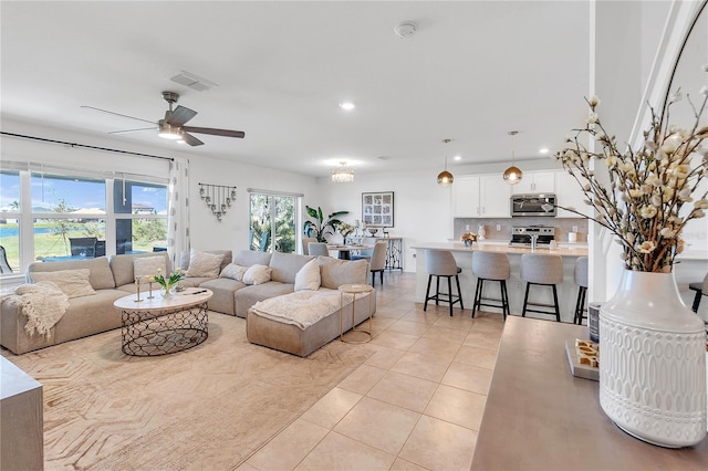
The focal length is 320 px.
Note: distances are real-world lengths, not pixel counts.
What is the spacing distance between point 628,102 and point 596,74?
20 centimetres

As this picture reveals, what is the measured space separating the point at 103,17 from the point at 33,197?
359 centimetres

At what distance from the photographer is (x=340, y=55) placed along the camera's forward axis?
243cm

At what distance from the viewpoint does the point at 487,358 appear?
312 cm

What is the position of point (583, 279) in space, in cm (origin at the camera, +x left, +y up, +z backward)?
(-263, -50, -368)

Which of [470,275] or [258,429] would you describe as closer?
[258,429]

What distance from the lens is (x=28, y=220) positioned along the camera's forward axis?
4.18m

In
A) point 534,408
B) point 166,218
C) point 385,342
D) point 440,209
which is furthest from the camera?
point 440,209

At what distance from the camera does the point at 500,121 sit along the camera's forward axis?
4.00m

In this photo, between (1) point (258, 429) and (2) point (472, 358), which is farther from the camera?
(2) point (472, 358)

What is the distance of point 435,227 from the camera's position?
775 cm

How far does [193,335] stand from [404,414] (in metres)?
2.69

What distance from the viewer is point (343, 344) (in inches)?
137

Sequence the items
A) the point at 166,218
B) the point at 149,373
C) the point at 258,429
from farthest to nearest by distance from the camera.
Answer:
the point at 166,218 > the point at 149,373 > the point at 258,429

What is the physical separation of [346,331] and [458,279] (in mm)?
2043

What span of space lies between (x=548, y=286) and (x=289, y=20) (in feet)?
13.9

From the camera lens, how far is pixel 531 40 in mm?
2230

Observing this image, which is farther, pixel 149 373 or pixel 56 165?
pixel 56 165

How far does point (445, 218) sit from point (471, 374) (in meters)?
5.20

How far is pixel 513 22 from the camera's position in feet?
6.66

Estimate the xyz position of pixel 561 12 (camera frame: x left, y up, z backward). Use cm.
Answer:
(-125, 134, -193)

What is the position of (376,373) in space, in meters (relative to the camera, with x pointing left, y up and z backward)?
(-0.20, -1.22, -2.84)

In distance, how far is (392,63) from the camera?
255cm
